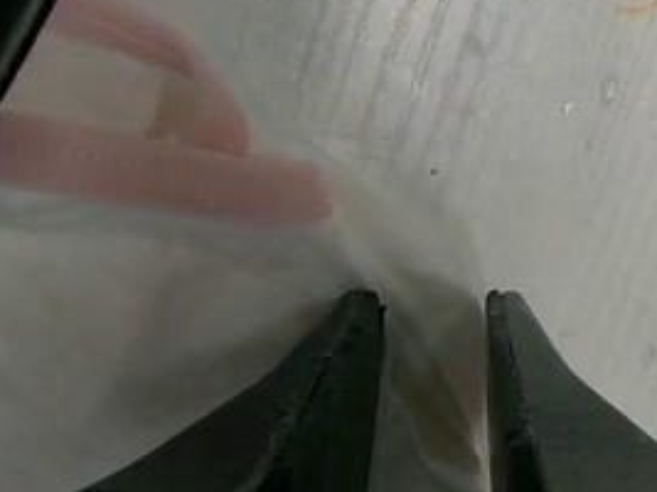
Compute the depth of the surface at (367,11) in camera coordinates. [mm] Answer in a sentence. In this image, the depth of the surface at (367,11) is roughly 144 mm.
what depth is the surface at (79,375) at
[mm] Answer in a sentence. Looking through the camera, the surface at (79,375) is about 153 mm away.
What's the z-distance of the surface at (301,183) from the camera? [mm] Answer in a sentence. The surface at (301,183) is at a depth of 150 mm.
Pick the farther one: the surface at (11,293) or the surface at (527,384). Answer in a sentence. For the surface at (11,293) versus the surface at (527,384), the deeper object is the surface at (11,293).
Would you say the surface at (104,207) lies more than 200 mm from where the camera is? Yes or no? no
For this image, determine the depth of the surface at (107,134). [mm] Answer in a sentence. The surface at (107,134) appears at a camera distance of 143 mm.
